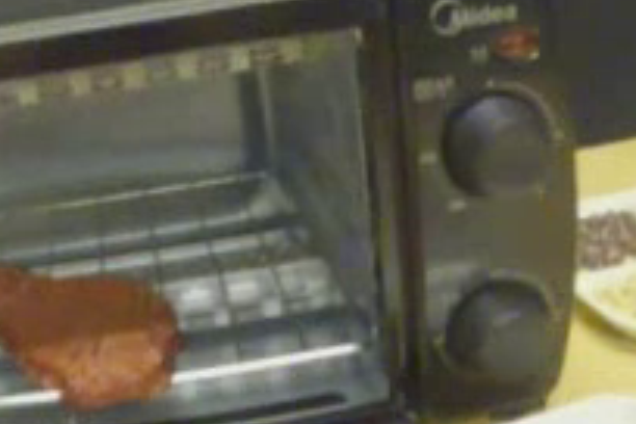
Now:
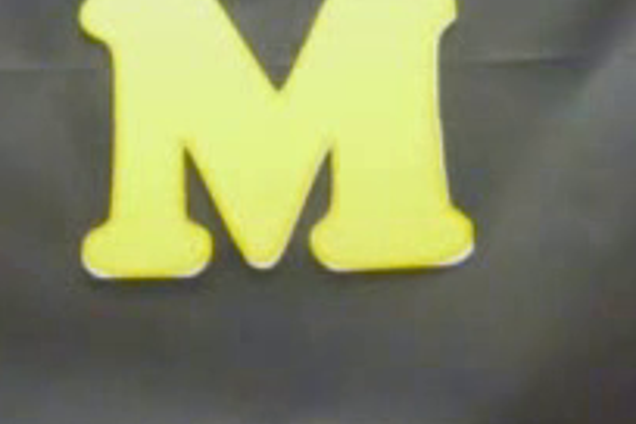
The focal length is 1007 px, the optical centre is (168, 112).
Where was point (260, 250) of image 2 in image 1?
out of view
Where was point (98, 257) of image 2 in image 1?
out of view
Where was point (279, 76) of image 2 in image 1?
out of view
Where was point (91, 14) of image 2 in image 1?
out of view
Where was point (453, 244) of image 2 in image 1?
out of view
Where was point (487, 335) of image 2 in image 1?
out of view
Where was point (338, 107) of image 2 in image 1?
out of view
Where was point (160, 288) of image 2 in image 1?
out of view
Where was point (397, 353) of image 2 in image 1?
out of view
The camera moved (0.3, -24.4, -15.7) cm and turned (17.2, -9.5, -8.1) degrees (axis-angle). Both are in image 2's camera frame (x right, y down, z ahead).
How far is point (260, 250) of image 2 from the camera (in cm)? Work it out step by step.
Match in image 1: out of view, so can't triangulate
Estimated depth: about 87.9 cm
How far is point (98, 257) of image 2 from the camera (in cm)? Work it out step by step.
Match in image 1: out of view, so can't triangulate
Estimated depth: about 88.6 cm
